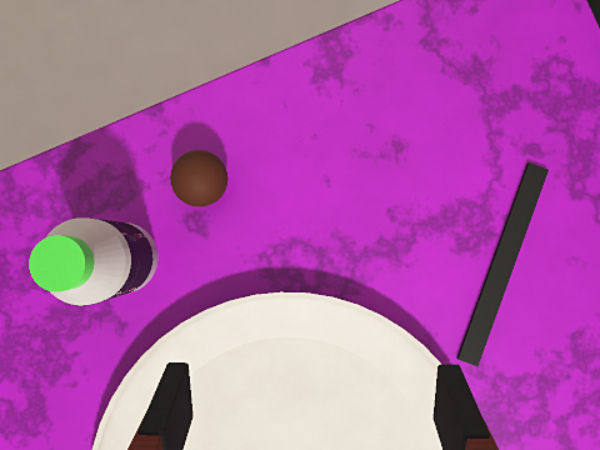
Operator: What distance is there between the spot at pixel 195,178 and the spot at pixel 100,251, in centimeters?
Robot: about 8.3 cm
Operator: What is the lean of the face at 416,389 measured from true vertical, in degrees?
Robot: about 69°
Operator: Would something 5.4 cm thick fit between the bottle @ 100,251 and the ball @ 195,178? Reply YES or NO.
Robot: NO
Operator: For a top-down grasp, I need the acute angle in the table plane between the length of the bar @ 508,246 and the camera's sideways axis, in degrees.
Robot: about 70°
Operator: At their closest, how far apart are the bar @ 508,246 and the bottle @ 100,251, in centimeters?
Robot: about 22.9 cm
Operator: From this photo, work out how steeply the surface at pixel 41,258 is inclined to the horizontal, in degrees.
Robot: about 0°
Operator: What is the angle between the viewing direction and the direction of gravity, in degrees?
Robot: about 2°
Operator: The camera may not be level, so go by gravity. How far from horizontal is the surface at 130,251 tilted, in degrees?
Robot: about 89°
